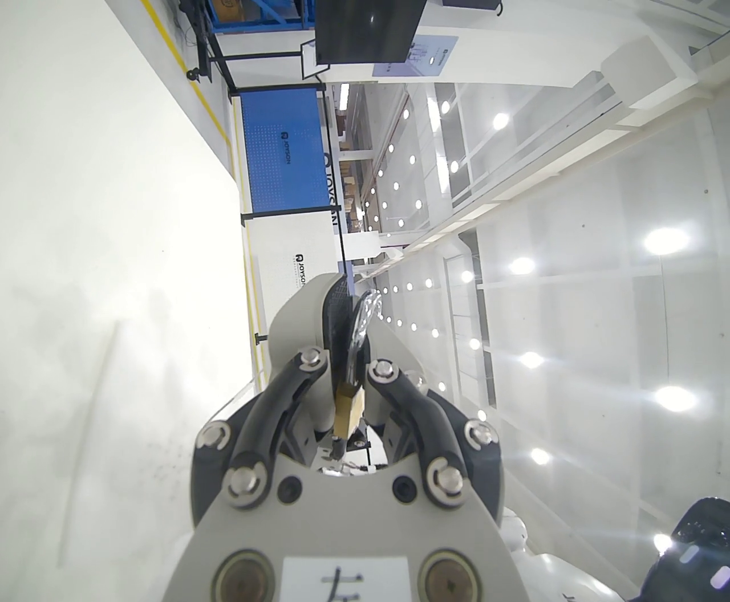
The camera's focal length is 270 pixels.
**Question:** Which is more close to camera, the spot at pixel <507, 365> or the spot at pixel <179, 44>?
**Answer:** The spot at pixel <179, 44>.

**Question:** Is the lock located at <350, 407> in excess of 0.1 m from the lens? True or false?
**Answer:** True.

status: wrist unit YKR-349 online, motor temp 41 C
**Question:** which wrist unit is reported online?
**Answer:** YKR-349

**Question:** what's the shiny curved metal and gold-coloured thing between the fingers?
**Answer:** Looks like a padlock.

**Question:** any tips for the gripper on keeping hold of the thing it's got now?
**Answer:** Keep steady, firm pressure; smooth metal may slip.

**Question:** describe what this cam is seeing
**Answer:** A two-finger gripper holds a small metal and gold-coloured item in a bright indoor hall with many ceiling lights, a white surface on the left and a blue panel behind.

